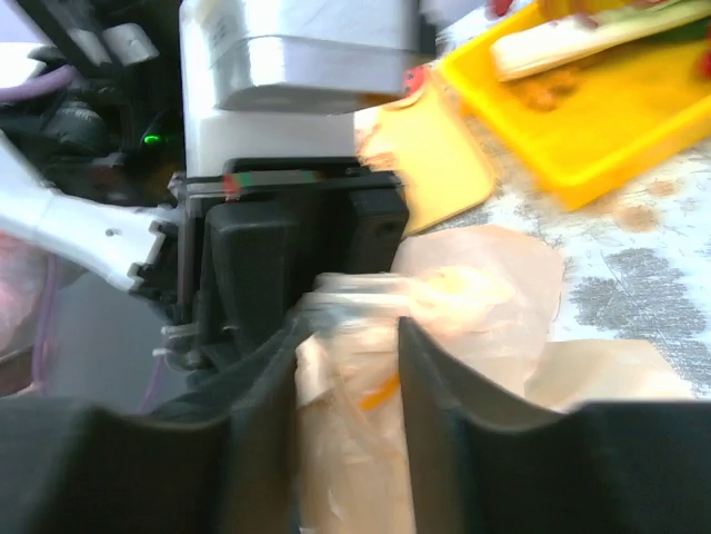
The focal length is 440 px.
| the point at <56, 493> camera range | 3 centimeters. |
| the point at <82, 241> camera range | 37 centimeters. |
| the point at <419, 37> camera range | 11 centimeters. |
